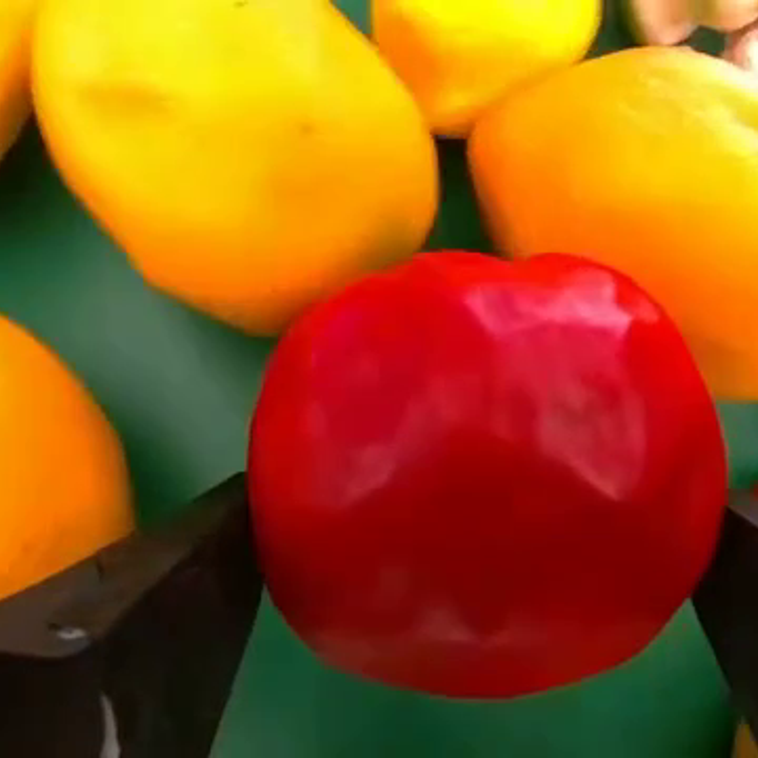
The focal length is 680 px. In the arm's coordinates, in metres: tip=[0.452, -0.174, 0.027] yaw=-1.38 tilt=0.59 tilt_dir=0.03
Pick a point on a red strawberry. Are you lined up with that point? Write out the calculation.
Red strawberry: at (487, 474)
Spot straight below the gripper: (481, 505)
Gap right in the image ≈ -0.007 m
Gap up in the image ≈ 0.001 m
Image right, in the arm's axes = (cos(yaw), sin(yaw)) = (cos(-1.38), sin(-1.38)) = (0.190, -0.982)
Image up, in the arm's axes = (-sin(yaw), cos(yaw)) = (0.982, 0.190)
Move = gap right × image right + gap up × image up = -0.007 × (0.190, -0.982) + 0.001 × (0.982, 0.190) = (0.000, 0.007) m
New position = tip + move = (0.452, -0.174) + (0.000, 0.007) = (0.452, -0.167) m
Length of the move = √(0.000² + 0.007²) = 0.007 m
Lined up (within 0.02 m)? 0.007 < 0.02, so yes
